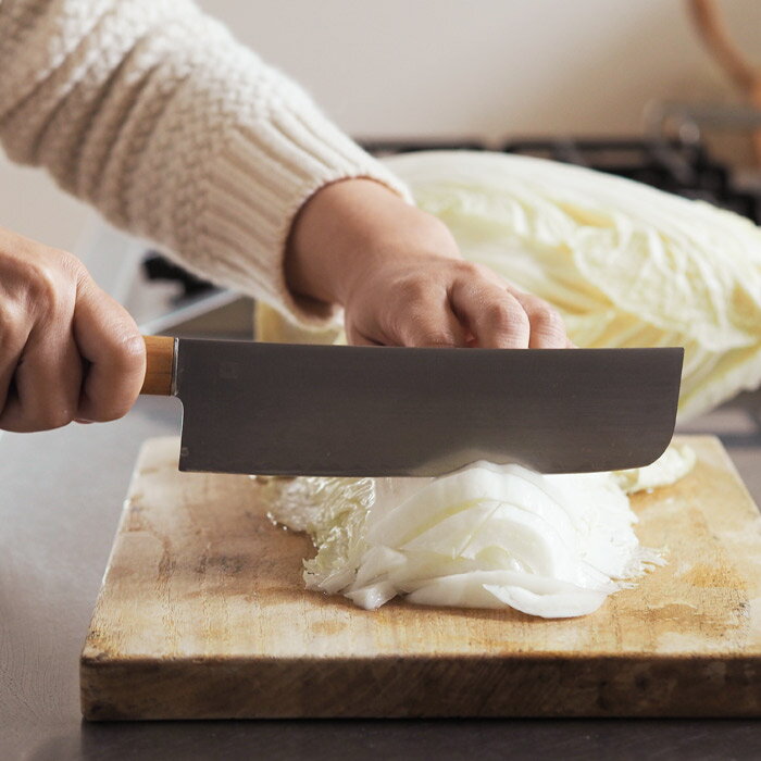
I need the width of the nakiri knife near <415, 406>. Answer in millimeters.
44 mm, roughly.
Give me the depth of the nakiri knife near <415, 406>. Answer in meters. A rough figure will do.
I'd say 0.60 m.
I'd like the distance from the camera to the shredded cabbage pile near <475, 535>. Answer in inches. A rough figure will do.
Depth: 23 in.
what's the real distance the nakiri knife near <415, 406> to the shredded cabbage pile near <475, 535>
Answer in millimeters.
It comes to 52 mm.
